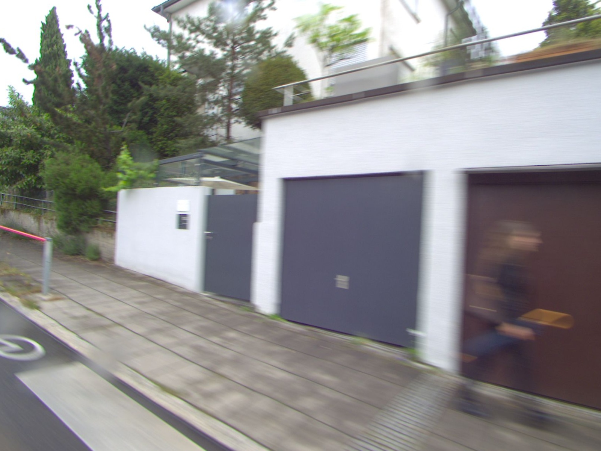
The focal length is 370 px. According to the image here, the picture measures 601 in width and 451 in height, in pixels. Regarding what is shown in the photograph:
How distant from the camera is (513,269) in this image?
9.62 ft

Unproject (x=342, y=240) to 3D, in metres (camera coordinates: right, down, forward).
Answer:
(0.57, 0.20, 4.96)

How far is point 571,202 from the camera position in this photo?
3.47 meters

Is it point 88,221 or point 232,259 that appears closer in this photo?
point 232,259

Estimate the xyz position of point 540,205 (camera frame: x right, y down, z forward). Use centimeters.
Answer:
(245, -20, 363)

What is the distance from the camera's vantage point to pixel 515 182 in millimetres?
3779

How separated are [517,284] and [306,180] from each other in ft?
10.4

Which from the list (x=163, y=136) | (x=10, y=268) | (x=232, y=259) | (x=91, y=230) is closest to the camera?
(x=232, y=259)

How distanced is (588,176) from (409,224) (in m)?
1.80

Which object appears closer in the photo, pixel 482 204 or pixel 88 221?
pixel 482 204

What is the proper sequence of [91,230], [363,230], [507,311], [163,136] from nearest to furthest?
[507,311] < [363,230] < [91,230] < [163,136]

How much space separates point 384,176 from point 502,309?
2225 mm

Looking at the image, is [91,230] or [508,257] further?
[91,230]

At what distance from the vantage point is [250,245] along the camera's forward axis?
604 cm

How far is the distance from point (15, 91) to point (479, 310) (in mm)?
14994

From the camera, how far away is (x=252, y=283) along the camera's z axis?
19.6 ft

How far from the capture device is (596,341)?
327cm

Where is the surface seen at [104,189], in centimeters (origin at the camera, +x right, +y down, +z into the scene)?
(-435, -77, 860)

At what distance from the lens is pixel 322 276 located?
203 inches

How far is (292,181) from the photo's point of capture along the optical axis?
5.57 metres

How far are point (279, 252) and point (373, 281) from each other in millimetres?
1607

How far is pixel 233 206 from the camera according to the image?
6.34 meters

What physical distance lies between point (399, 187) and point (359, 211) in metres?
0.62
